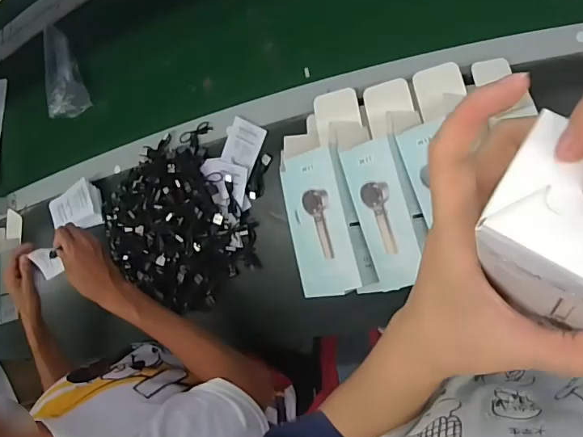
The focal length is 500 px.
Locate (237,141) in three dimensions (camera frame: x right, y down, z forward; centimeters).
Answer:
(-8.1, -10.8, 71.7)

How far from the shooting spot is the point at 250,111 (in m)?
0.711

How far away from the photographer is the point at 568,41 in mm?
520

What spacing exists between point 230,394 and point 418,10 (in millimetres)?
565

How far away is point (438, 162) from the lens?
0.587 ft

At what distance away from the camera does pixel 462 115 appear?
0.557 ft

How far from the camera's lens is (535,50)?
1.760 ft

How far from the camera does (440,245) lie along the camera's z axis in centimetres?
19.3

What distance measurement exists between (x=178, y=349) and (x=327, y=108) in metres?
0.377

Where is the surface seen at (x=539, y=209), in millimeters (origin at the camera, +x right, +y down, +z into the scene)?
(84, -3, 156)

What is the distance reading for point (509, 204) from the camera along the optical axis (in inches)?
6.29

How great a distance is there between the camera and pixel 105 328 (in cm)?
96.8

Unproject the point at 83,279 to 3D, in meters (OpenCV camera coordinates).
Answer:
(-0.306, 0.085, 0.668)

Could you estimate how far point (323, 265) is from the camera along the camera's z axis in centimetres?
56.4
